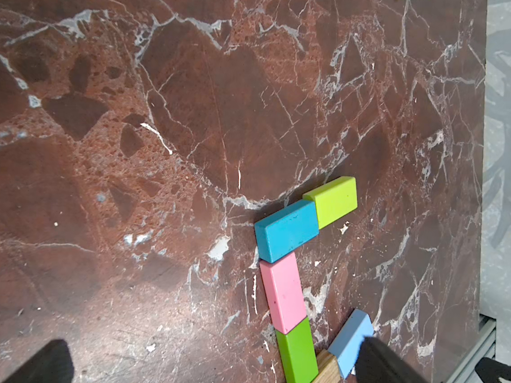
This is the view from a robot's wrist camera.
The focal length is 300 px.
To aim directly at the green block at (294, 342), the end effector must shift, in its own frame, down.
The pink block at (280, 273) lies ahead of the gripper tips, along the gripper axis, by 127 mm.
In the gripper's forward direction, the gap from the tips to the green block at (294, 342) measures 113 mm.
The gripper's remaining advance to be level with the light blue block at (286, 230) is 142 mm.
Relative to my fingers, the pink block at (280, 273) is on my right.
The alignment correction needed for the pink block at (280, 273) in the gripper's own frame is 54 mm to the right and 85 mm down.
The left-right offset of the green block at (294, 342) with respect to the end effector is 70 mm to the right.
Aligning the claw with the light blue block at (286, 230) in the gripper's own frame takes 59 mm to the right and 56 mm down.
